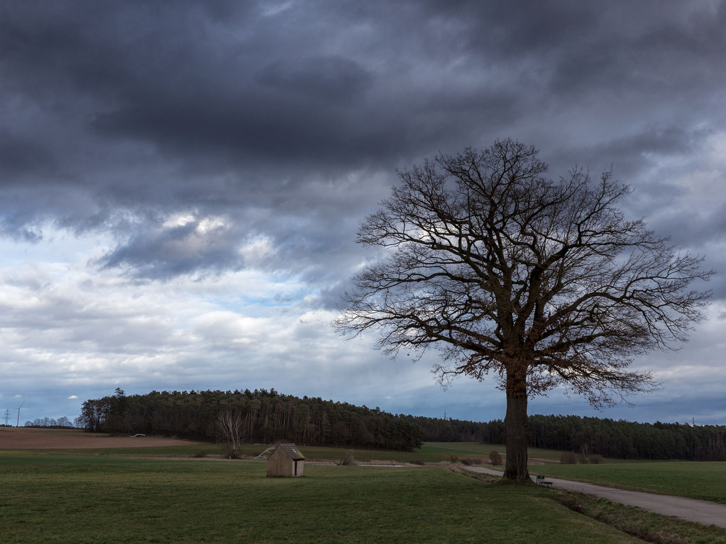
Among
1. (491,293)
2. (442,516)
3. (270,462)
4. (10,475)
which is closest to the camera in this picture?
(442,516)

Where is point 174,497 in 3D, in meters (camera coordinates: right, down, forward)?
(-7.83, 9.38, 22.33)

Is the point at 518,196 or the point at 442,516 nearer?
the point at 442,516

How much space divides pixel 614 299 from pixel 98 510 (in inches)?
884

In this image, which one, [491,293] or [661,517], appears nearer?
[661,517]

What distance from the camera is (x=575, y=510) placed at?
2046cm

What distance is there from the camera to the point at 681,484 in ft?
122

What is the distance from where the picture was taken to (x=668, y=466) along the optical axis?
234 feet

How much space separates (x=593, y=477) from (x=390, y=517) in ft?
111

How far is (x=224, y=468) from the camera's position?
2012 inches

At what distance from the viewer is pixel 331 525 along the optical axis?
1480 cm

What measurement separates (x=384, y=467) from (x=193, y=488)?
44851mm

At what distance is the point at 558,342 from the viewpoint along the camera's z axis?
939 inches

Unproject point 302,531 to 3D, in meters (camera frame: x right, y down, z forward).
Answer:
(-1.56, 6.68, 13.90)

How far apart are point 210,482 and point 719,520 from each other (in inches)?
1008

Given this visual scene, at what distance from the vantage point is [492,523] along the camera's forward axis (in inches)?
598

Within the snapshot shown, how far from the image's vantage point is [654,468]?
61338mm

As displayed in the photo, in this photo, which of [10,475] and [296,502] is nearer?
[296,502]

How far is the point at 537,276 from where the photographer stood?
25.6 meters

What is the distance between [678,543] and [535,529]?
11.1 ft

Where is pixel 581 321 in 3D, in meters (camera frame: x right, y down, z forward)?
(9.67, 2.21, 24.35)

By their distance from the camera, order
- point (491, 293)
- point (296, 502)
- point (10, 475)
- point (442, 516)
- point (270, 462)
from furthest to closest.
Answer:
point (270, 462) > point (10, 475) > point (491, 293) > point (296, 502) > point (442, 516)

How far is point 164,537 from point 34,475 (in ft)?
92.5
